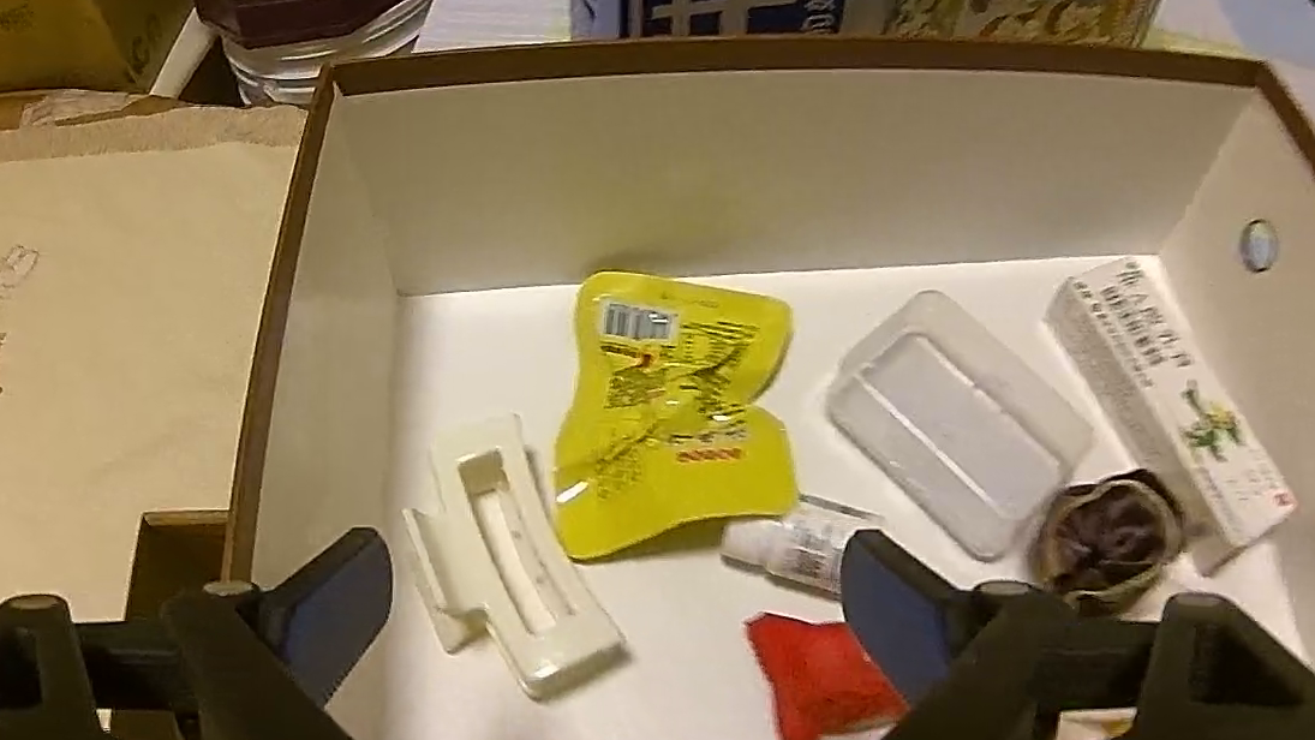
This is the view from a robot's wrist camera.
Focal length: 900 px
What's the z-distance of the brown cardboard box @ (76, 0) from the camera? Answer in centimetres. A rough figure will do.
82 centimetres
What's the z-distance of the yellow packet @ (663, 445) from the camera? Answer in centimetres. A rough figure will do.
29 centimetres
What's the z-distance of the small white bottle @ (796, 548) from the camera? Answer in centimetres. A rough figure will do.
27 centimetres
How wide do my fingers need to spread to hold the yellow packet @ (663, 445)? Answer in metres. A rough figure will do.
0.07 metres
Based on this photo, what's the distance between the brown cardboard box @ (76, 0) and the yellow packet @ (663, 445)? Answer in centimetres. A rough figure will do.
91 centimetres
